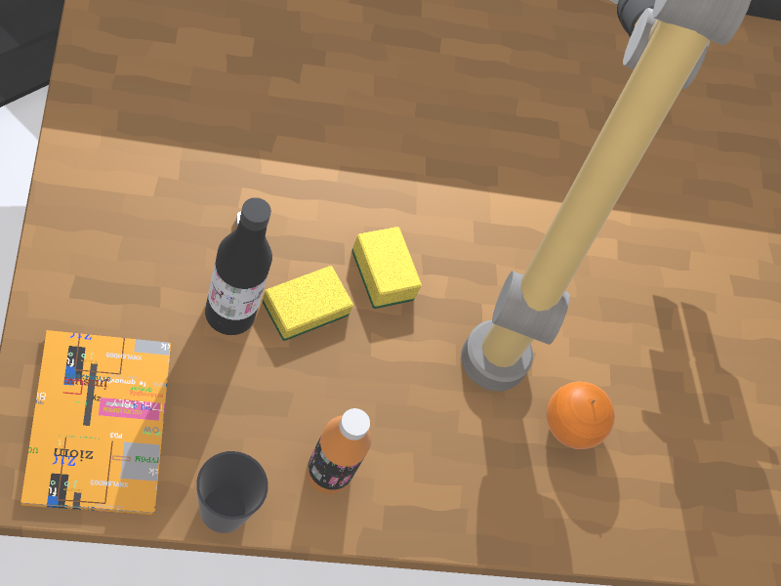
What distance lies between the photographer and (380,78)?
168.8 cm

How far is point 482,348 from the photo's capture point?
4.862ft

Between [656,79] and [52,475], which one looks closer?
[656,79]

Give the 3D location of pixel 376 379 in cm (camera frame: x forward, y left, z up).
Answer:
(147.0, 1.7, -10.3)

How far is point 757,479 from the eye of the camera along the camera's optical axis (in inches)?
60.06

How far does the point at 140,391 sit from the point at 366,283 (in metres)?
0.31

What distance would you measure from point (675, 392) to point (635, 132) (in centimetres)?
47.7

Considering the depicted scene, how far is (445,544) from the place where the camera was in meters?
1.39

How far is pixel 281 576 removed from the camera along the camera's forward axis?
7.199 feet

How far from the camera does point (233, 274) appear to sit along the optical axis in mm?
1333

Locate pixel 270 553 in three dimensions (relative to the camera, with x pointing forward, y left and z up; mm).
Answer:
(1353, 131, -285)

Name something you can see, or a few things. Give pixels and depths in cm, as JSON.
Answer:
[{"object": "book", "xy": [98, 424], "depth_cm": 135.4}, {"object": "sponge", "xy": [307, 303], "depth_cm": 146.4}]

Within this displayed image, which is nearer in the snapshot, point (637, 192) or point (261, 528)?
point (261, 528)

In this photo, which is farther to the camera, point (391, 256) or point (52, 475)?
point (391, 256)

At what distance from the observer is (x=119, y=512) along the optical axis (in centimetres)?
132.3

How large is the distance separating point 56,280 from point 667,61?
73.6 cm

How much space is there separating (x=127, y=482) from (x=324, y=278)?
13.32 inches

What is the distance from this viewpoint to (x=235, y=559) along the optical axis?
7.186ft
